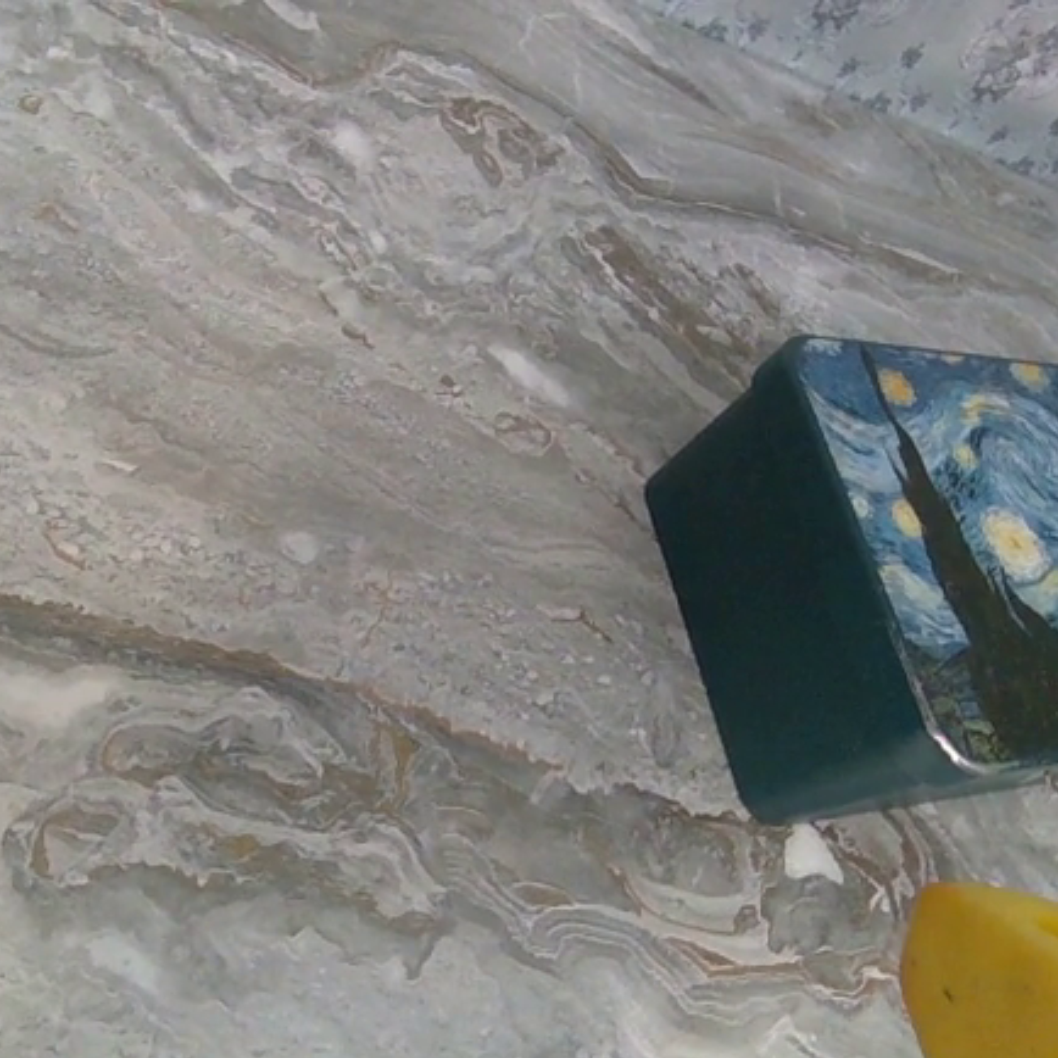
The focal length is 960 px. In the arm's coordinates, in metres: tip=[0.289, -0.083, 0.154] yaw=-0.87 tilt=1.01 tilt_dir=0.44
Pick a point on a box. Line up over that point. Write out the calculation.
Box: pixel (934, 586)
Spot straight below the gripper: (180, 1039)
Offset right in the picture: about 0.167 m
Offset up in the picture: about 0.106 m
Picture right, in the arm's axes = (cos(yaw), sin(yaw)) = (cos(-0.87), sin(-0.87)) = (0.645, -0.764)
Picture up, in the arm's axes = (-sin(yaw), cos(yaw)) = (0.764, 0.645)
Move = offset right * picture right + offset up * picture up = 0.167 * (0.645, -0.764) + 0.106 * (0.764, 0.645) = (0.189, -0.059) m
Goal = tip + move = (0.289, -0.083) + (0.189, -0.059) = (0.478, -0.142) m
Length of the move = sqrt(0.189^2 + (-0.059)^2) = 0.198 m
Lined up before moving (within 0.02 m)? 0.198 >= 0.02, so no
